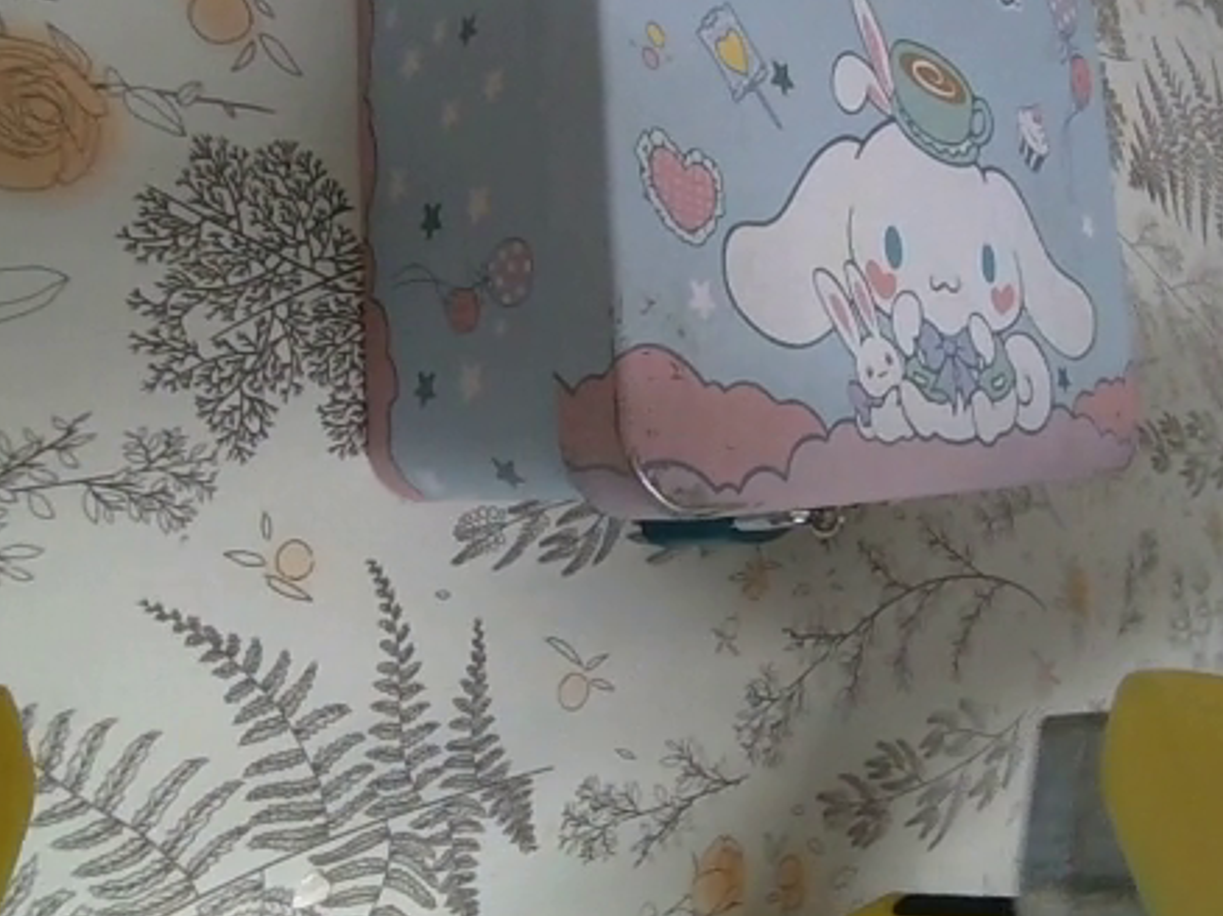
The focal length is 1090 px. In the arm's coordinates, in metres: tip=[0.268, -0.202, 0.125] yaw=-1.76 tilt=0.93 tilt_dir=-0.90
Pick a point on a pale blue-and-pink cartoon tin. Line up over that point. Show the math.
Pale blue-and-pink cartoon tin: pixel (738, 174)
Going straight down, the gripper lands at: (120, 649)
Offset right in the image: about 0.067 m
Offset up in the image: about 0.074 m
Image right, in the arm's axes = (cos(yaw), sin(yaw)) = (cos(-1.76), sin(-1.76)) = (-0.188, -0.982)
Image up, in the arm's axes = (-sin(yaw), cos(yaw)) = (0.982, -0.188)
Move = offset right * image right + offset up * image up = 0.067 * (-0.188, -0.982) + 0.074 * (0.982, -0.188) = (0.060, -0.080) m
Goal = tip + move = (0.268, -0.202) + (0.060, -0.080) = (0.328, -0.282) m
Length of the move = sqrt(0.060^2 + (-0.080)^2) = 0.100 m
Lined up already (within 0.02 m)? 0.100 >= 0.02, so no
